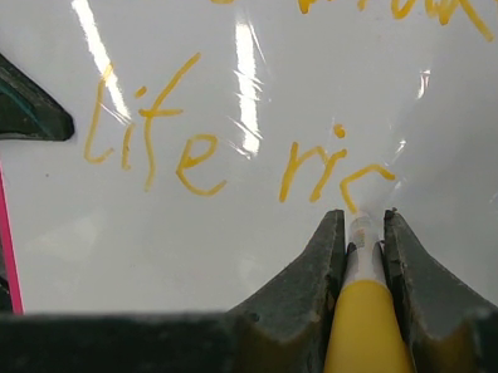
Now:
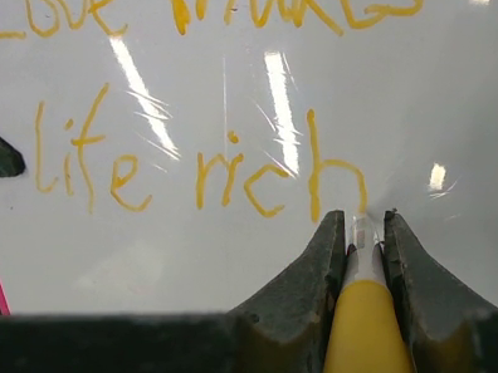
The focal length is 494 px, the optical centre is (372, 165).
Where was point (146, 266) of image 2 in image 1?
[203, 256]
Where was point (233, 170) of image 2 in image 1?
[331, 165]
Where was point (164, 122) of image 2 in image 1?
[258, 104]
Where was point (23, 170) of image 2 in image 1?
[71, 135]
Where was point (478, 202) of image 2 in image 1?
out of view
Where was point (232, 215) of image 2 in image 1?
[319, 213]
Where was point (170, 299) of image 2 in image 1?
[224, 294]
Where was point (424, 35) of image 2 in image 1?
out of view
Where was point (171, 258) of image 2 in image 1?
[236, 250]
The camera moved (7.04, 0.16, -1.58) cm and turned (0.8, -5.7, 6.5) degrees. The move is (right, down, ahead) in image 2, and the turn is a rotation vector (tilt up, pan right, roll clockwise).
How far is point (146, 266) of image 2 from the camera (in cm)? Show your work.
In image 1: (203, 256)
Lens distortion: small
Without the rotation = (203, 256) rotated by (-0.8, 5.7, -6.5) degrees = (267, 276)
Shift in x = 267 − 146 = 121 px
Pixels from centre = 267 − 372 = -105 px
Depth = (focal length × move right − pixels from centre × move ahead) ÷ shift = (494 × 7.04 − (-105) × (-1.58)) ÷ 121 = (3477.76 − 165.9) ÷ 121 = 3311.86 ÷ 121 = 27.4 cm
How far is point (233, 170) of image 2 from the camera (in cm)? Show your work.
In image 1: (331, 165)
Lens distortion: small
Without the rotation = (331, 165) rotated by (-0.8, 5.7, -6.5) degrees = (381, 174)
Shift in x = 381 − 233 = 148 px
Pixels from centre = 381 − 372 = 9 px
Depth = (focal length × move right − pixels from centre × move ahead) ÷ shift = (494 × 7.04 − 9 × (-1.58)) ÷ 148 = (3477.76 − (-14.22)) ÷ 148 = 3491.98 ÷ 148 = 23.6 cm
